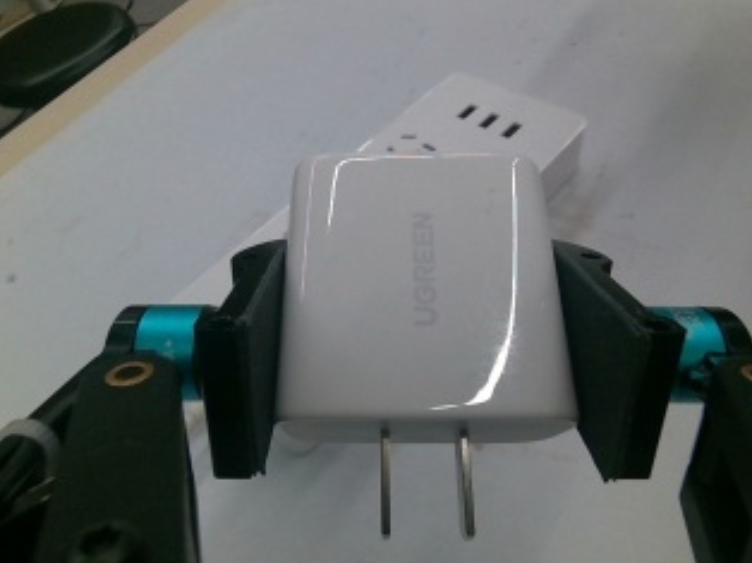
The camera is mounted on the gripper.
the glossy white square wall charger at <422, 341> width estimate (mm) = 50
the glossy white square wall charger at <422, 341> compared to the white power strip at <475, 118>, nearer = glossy white square wall charger
